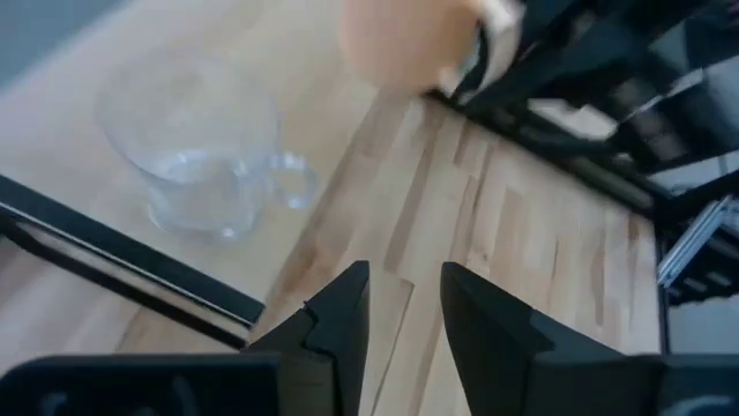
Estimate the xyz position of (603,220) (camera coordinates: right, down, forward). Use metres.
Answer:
(0.357, 0.013, 0.575)

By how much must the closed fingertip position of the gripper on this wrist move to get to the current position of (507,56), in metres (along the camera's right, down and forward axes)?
(0.055, -0.094, 0.071)

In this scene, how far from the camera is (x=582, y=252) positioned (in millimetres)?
532

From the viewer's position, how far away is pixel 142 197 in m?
0.23

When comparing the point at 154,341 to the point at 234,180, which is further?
the point at 154,341

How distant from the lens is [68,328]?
30.8cm

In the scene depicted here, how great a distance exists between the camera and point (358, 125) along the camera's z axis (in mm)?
307

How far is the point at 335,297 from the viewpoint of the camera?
80mm

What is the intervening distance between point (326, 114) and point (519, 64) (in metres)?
0.16

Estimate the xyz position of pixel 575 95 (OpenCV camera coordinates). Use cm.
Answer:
(11.1, -6.4, 20.3)

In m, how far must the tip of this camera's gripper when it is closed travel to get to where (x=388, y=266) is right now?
0.32

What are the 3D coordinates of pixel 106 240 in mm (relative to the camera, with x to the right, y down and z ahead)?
(-130, 14, 181)

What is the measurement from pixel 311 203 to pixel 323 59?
138mm

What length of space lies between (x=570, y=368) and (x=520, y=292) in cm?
45.6

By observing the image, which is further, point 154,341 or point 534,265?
point 534,265

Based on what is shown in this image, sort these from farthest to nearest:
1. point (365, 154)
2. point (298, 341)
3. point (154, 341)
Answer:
point (365, 154)
point (154, 341)
point (298, 341)

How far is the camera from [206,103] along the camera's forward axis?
26.8 centimetres

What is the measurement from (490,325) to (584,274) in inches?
20.68

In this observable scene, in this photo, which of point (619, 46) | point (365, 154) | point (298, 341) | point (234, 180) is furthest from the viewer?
point (365, 154)

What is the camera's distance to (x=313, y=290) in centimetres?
38.7

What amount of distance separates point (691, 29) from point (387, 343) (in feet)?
1.11

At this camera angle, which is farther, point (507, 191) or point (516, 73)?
point (507, 191)

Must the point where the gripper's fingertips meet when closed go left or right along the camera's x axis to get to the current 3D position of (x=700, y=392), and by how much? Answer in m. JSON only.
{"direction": "right", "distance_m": 0.021}

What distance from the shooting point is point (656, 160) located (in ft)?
0.67

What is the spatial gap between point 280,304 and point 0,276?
229mm

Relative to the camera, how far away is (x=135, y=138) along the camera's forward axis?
0.24 meters

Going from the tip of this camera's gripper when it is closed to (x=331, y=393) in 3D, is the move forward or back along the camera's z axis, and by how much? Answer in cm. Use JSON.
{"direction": "back", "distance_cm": 5.5}
